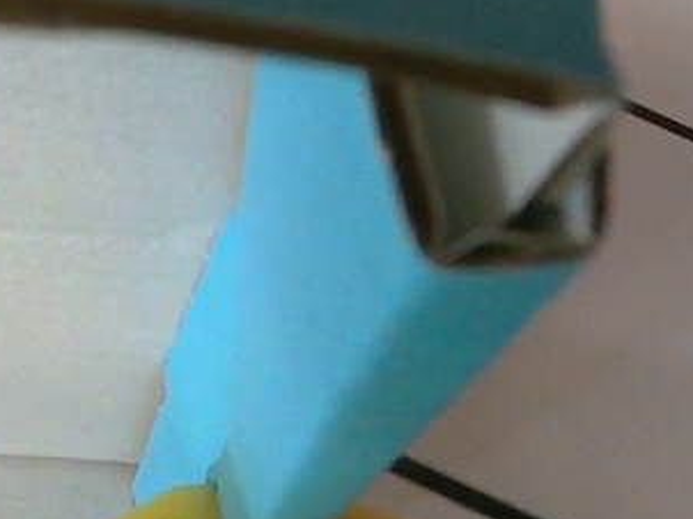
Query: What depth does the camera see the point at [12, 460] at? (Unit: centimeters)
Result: ~14.3 cm.
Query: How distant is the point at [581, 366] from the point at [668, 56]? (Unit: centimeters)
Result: ~8.8 cm.
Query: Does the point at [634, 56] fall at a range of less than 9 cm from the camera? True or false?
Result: False.
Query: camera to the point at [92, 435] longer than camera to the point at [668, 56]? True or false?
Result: False.
